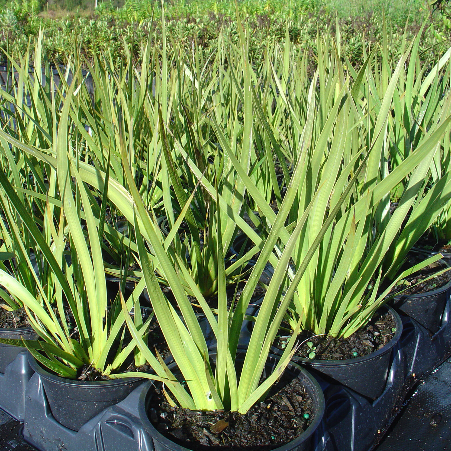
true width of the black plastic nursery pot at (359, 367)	4.9in
